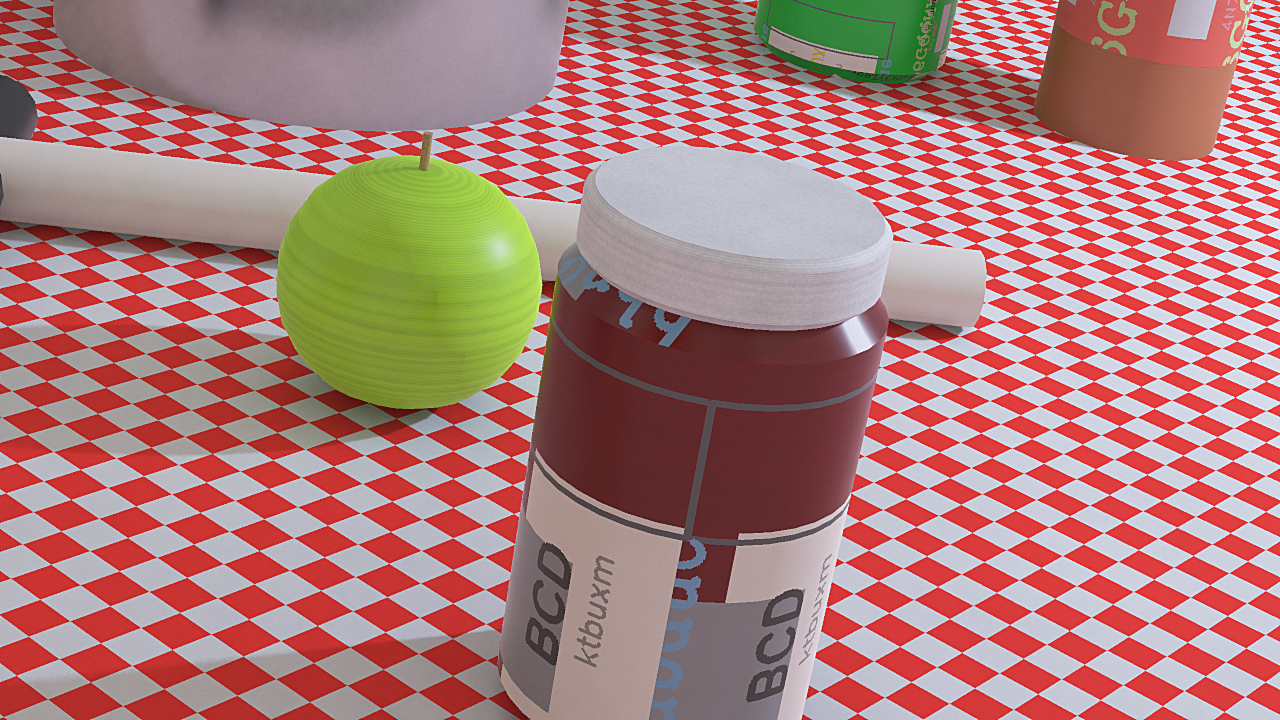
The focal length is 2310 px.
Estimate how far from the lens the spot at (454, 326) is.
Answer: 59.4 centimeters
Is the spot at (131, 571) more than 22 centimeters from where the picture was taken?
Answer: yes
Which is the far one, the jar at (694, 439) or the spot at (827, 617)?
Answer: the spot at (827, 617)
